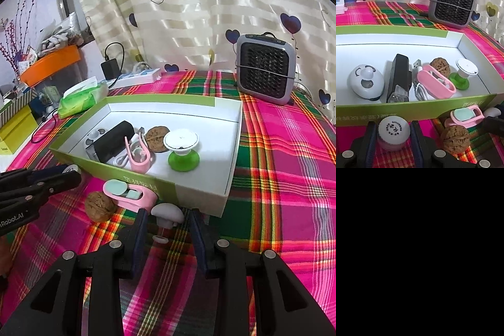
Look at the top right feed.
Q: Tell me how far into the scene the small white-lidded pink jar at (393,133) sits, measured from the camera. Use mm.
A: 113
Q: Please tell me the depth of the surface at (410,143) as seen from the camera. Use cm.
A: 13.2
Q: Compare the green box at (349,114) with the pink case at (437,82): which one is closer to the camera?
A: green box
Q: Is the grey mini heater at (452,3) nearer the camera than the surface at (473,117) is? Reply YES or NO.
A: NO
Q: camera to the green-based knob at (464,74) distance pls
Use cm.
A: 19.1
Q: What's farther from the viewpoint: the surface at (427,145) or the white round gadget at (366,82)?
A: white round gadget at (366,82)
